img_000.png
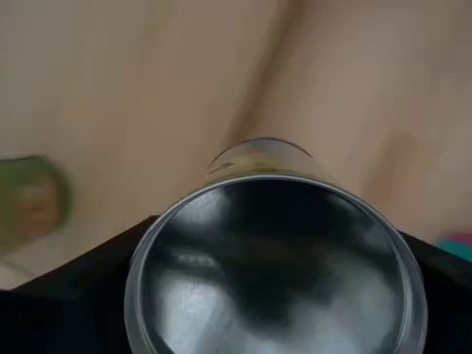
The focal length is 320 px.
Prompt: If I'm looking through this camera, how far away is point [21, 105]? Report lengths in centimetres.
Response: 25.7 cm

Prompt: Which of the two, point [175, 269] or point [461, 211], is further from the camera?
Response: Point [461, 211]

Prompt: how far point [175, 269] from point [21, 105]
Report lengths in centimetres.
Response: 25.4 cm

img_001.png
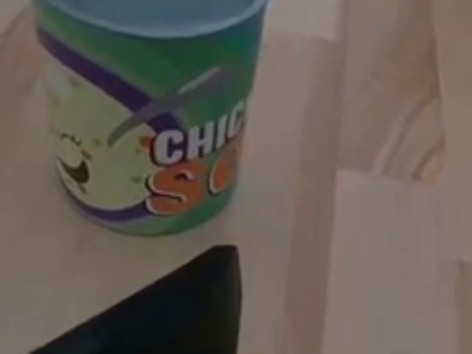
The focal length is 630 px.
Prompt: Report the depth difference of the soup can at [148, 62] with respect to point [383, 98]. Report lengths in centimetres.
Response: -11.5 cm

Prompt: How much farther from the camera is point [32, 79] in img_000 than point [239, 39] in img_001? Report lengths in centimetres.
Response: 8.4 cm

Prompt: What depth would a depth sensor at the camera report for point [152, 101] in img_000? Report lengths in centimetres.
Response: 23.7 cm

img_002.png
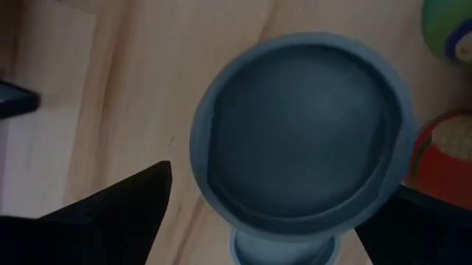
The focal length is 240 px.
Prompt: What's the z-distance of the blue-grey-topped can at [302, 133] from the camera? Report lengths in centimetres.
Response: 7.9 cm

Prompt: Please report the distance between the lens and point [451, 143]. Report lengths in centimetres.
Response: 13.5 cm

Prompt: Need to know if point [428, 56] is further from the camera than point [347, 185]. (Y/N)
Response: Y

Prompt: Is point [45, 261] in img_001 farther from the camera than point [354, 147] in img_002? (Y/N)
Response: Y

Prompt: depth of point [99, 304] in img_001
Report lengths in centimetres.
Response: 20.5 cm

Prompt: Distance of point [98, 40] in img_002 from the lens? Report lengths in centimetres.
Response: 13.9 cm

